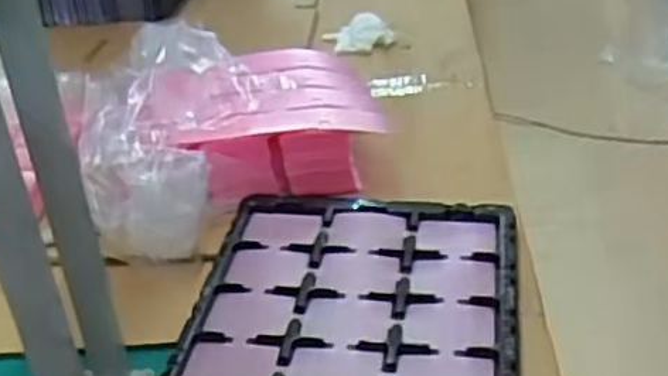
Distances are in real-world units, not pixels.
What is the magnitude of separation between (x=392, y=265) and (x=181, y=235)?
10.01 inches

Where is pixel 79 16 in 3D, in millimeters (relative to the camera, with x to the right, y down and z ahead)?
(-536, -362, 1769)

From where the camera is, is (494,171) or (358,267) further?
(494,171)

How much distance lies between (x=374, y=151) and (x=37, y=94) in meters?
0.509

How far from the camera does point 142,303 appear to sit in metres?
0.851

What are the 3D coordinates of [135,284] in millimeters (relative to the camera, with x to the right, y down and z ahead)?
(-204, 99, 845)

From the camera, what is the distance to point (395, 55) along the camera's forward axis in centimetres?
151.3

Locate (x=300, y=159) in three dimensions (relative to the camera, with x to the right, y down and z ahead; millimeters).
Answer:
(-43, -36, 1072)

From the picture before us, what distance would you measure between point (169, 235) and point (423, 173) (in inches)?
14.29

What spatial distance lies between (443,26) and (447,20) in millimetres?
24

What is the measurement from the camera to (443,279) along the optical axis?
0.892 meters

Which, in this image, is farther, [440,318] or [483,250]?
[483,250]

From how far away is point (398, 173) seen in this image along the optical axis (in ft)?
3.685

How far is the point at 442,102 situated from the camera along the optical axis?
1325 millimetres

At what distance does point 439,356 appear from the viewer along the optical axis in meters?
0.791

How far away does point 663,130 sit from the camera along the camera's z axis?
2551 millimetres

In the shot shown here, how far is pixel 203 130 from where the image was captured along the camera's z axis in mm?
1048

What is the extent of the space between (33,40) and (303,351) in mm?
376

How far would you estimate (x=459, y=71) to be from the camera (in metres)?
1.434

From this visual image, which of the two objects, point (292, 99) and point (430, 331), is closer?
point (430, 331)

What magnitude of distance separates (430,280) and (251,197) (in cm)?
26.3

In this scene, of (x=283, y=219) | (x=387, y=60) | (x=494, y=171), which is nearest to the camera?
(x=283, y=219)

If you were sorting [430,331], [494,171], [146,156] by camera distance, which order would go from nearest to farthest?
[430,331], [146,156], [494,171]
